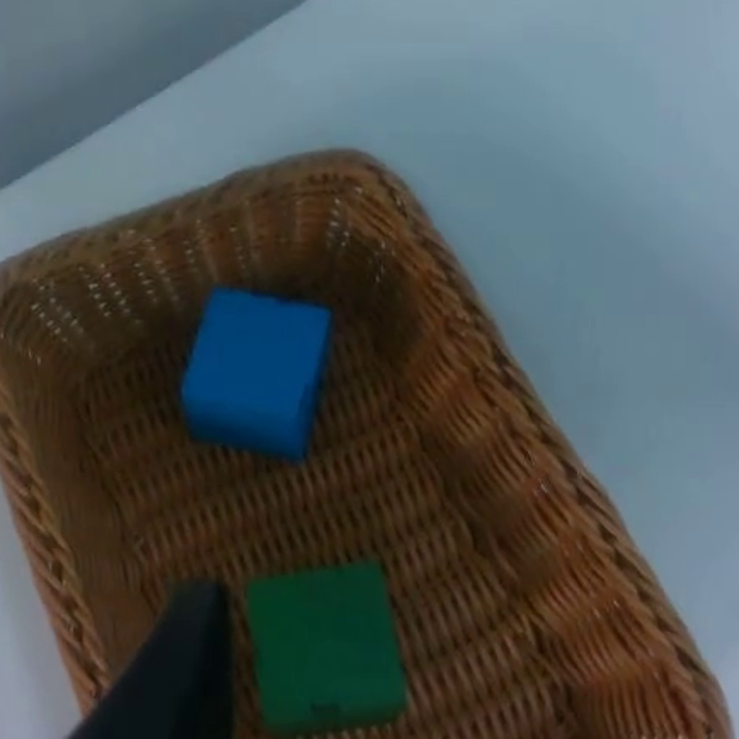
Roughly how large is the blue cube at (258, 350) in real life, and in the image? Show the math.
Actual size ≈ 6.8 cm
Endpoints: (236, 449), (271, 294)
Size in pixels = sqrt((271 - 236)^2 + (449 - 294)^2) = 159 px
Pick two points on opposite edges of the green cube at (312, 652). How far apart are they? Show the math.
Actual size ≈ 4.9 cm
Endpoints: (253, 661), (397, 640)
Size in pixels = sqrt((397 - 253)^2 + (661 - 640)^2) = 146 px
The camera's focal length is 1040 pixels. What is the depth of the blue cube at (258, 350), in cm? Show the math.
Distance = focal length * actual size / size in pixels = 1040 * 6.8 / 159 = 44.5 cm
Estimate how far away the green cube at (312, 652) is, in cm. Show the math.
Distance = focal length * actual size / size in pixels = 1040 * 4.9 / 146 = 34.9 cm
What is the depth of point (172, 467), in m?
0.445
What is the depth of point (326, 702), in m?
0.350
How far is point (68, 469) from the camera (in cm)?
42.6
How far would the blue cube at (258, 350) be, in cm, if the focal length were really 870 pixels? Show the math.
Distance = focal length * actual size / size in pixels = 870 * 6.8 / 159 = 37.2 cm
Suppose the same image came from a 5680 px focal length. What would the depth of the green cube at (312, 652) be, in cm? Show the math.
Distance = focal length * actual size / size in pixels = 5680 * 4.9 / 146 = 190.6 cm
